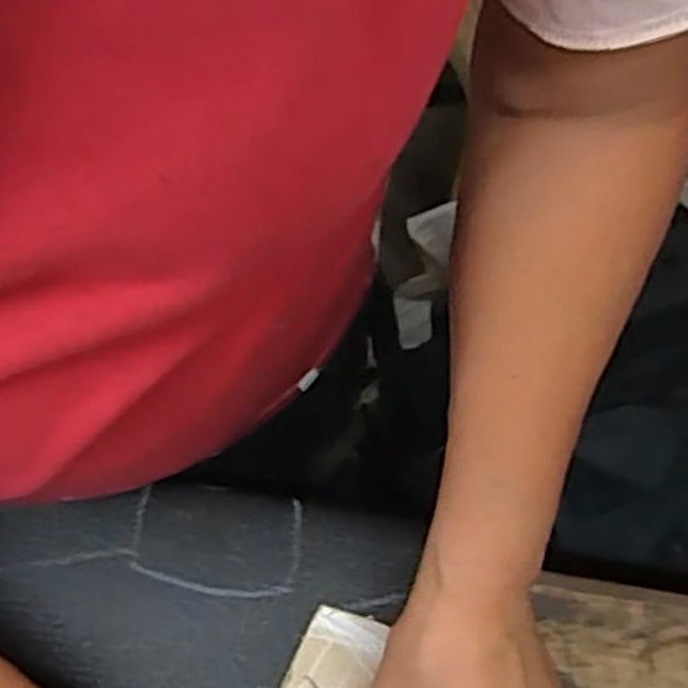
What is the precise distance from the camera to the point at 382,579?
16.22 inches

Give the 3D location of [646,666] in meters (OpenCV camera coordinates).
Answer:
(0.144, 0.157, 0.416)

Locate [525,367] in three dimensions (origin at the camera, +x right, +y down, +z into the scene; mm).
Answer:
(64, 11, 330)

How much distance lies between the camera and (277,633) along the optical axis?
395 mm

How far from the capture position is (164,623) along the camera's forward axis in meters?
0.390

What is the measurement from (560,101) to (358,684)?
0.845ft

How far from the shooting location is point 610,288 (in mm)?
329

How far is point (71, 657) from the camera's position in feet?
1.253

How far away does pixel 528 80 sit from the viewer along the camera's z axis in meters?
0.320

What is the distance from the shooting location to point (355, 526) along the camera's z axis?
1.405 ft

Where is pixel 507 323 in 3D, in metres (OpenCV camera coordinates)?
(0.058, -0.005, 0.333)

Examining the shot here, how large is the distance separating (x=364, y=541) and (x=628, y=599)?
13.0 centimetres

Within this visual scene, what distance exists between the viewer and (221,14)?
0.589 feet

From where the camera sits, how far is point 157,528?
407mm

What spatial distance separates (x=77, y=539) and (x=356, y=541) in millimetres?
137

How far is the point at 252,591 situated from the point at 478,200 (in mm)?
200
